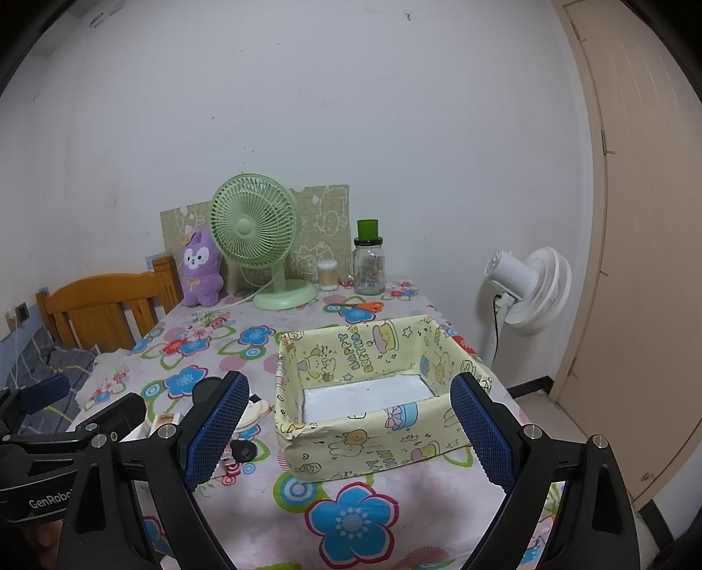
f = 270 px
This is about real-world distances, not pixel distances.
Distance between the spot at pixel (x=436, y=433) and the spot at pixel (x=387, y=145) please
0.724 meters.
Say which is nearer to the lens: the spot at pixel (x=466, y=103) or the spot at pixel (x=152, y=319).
The spot at pixel (x=466, y=103).
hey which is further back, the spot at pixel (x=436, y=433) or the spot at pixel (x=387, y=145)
The spot at pixel (x=387, y=145).
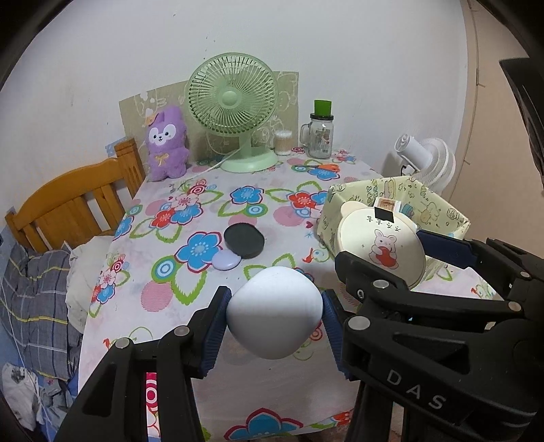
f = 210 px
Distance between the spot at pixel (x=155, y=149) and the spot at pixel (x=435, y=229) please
0.700 meters.
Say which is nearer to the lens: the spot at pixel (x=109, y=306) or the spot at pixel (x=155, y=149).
The spot at pixel (x=109, y=306).
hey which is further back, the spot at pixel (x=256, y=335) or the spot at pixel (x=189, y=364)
The spot at pixel (x=256, y=335).
